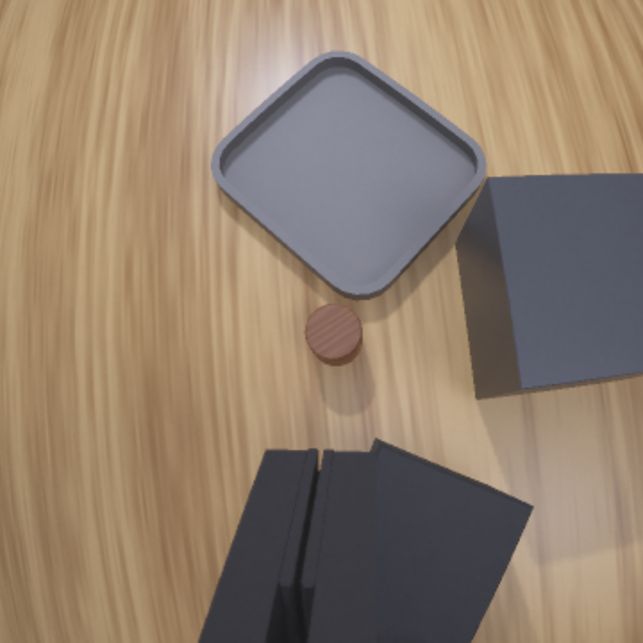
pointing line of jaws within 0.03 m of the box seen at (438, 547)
no

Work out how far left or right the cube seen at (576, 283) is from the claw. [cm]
Close to 6.8 cm to the right.

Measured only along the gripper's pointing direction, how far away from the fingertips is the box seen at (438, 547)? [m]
Roughly 0.026 m ahead of the tips.

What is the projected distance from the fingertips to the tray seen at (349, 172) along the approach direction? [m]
Estimated 0.140 m.

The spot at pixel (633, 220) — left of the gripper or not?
no

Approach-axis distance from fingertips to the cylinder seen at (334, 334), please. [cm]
Roughly 9.2 cm ahead of the tips.

